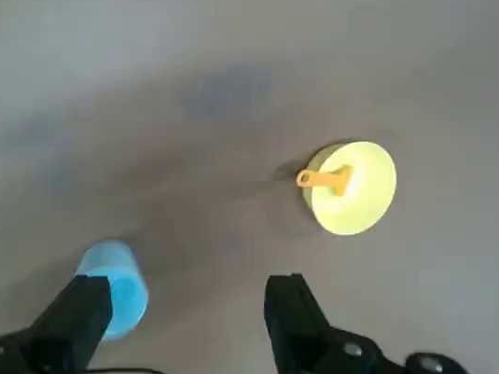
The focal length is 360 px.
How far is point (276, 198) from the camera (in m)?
0.459
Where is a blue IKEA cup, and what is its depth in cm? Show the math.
Location: (109, 258)
Edges: (96, 243), (130, 329)
Span in the image = √((130 − 96)² + (329 − 243)²) = 92 px
Actual span ≈ 10.0 cm
Distance = focal length × actual span / span in the image = 360 × 10.0 / 92 = 39.1 cm
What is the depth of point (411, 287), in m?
0.569
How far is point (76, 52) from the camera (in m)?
0.355
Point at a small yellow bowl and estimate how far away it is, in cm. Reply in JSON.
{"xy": [347, 214], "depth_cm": 47.1}
